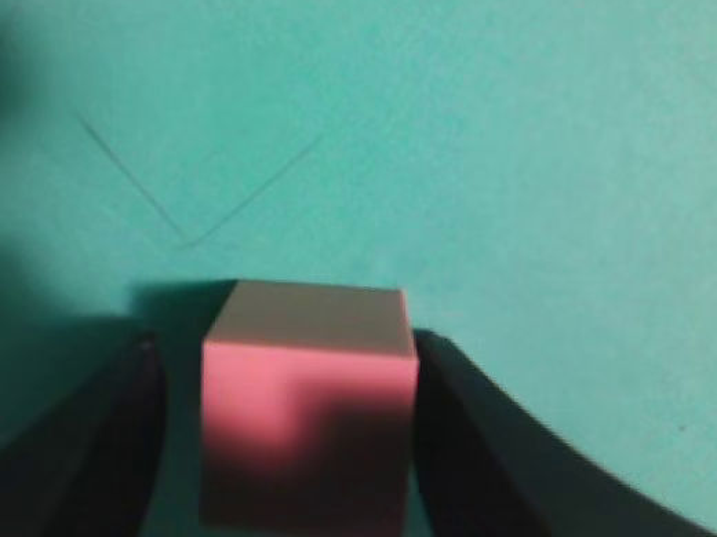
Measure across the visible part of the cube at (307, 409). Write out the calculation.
Actual size ≈ 2.9 cm
Edge pixels: (202, 403), (411, 416)
Size in the image = sqrt((411 - 202)^2 + (416 - 403)^2) = 209 px
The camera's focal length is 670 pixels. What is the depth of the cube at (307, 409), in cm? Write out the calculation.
Depth = focal length * actual size / size in the image = 670 * 2.9 / 209 = 9.3 cm
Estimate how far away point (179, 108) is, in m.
0.123
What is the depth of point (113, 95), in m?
0.123
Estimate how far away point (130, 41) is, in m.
0.122
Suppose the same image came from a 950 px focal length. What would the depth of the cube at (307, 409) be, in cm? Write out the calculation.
Depth = focal length * actual size / size in the image = 950 * 2.9 / 209 = 13.2 cm
